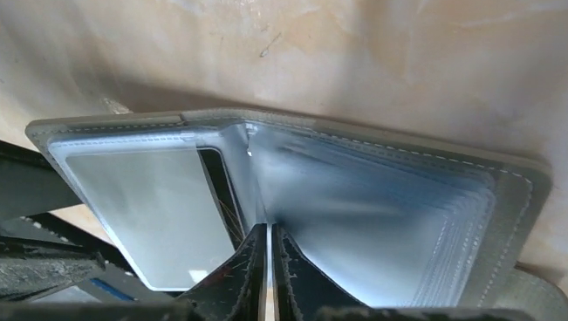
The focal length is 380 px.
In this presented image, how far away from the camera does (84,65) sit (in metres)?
0.142

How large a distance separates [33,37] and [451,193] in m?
0.158

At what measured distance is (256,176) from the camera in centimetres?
13.1

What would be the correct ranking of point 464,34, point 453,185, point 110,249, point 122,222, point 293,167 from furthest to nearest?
point 110,249 > point 122,222 > point 293,167 > point 453,185 > point 464,34

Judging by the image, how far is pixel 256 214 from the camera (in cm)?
13.9

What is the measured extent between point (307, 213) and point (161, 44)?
71 mm

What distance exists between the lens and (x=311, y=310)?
0.068 m

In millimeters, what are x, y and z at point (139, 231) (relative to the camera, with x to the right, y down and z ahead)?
(-58, 28, 148)

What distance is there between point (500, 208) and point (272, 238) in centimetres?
7.0

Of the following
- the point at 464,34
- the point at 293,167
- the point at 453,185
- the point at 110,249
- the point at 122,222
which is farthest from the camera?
the point at 110,249

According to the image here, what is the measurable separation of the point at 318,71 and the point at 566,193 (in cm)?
6.5

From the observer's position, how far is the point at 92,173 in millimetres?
129

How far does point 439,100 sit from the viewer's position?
8.7 cm

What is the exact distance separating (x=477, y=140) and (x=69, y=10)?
13.0 cm

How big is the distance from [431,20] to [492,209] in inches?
2.03

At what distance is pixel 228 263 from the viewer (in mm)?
98

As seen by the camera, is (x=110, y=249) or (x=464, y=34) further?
(x=110, y=249)

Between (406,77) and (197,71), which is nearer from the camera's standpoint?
(406,77)

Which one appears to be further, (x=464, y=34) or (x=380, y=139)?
(x=380, y=139)

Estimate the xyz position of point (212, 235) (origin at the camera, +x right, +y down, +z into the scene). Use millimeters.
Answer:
(-28, 29, 145)

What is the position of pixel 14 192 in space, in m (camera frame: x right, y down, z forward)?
(-0.108, 0.013, 0.148)

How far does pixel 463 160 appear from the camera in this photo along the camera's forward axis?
9.3cm

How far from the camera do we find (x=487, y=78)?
7.9 cm
